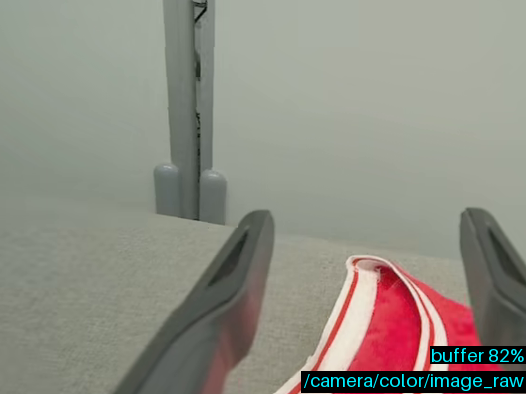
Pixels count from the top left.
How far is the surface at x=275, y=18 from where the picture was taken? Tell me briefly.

About 59.6 centimetres.

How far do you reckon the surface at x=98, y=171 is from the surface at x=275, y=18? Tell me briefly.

Close to 36.7 centimetres.

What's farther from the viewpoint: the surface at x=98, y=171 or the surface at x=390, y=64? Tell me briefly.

The surface at x=98, y=171 sits farther back.

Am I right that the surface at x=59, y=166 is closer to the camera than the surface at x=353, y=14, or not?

No.

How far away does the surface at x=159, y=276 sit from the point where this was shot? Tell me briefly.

The camera is 36.1 centimetres from the surface at x=159, y=276.

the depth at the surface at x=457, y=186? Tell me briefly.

Roughly 68.4 centimetres from the viewpoint.

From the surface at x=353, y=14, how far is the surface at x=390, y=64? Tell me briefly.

About 8.6 centimetres, straight-line.

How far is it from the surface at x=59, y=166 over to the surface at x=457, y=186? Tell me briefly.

About 61.3 centimetres.

